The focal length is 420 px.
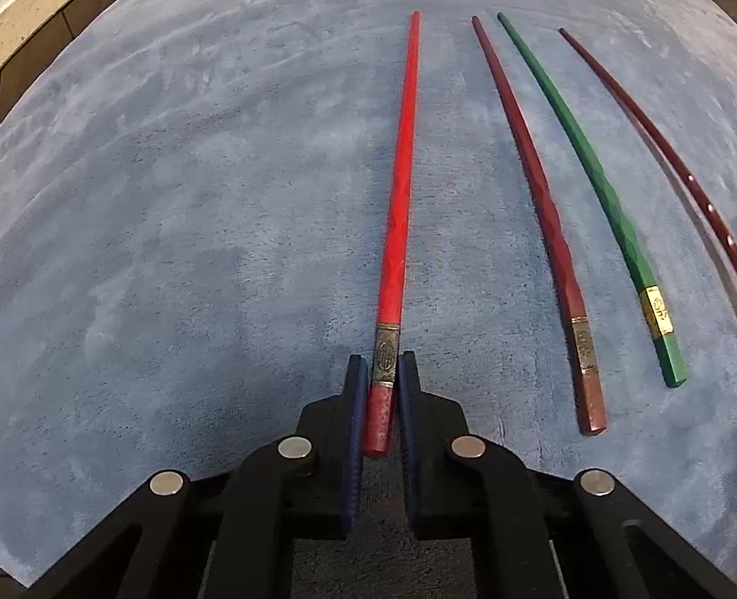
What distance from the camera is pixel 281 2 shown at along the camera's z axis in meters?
0.223

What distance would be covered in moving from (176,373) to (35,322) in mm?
74

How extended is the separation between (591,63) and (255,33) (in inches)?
8.12

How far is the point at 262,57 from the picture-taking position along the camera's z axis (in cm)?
19.4

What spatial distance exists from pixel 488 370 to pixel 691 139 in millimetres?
196

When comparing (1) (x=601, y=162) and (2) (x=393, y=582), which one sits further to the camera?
(1) (x=601, y=162)

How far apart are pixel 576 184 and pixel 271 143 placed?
134 millimetres

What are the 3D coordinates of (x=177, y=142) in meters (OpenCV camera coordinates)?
(-0.088, -0.069, 0.168)

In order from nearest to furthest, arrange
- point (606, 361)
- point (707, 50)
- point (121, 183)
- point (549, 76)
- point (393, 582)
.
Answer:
1. point (393, 582)
2. point (606, 361)
3. point (121, 183)
4. point (549, 76)
5. point (707, 50)

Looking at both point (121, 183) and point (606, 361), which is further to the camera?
point (121, 183)

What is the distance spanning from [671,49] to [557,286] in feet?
0.892

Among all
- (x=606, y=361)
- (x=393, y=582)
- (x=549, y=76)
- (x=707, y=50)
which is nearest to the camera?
(x=393, y=582)

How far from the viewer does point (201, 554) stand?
0.067 metres

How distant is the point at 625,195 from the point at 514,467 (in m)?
0.147

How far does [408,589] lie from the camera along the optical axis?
0.102 meters

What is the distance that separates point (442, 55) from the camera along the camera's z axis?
0.197m

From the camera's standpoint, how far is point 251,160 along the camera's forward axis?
0.163 meters

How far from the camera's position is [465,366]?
131 millimetres

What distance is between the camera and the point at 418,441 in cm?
8.8

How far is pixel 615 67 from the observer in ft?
0.671

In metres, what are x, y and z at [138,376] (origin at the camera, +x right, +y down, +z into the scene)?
(-0.078, 0.028, 0.127)

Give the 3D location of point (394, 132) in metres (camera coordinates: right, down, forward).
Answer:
(0.011, -0.071, 0.171)

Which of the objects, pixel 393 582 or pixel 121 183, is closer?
pixel 393 582
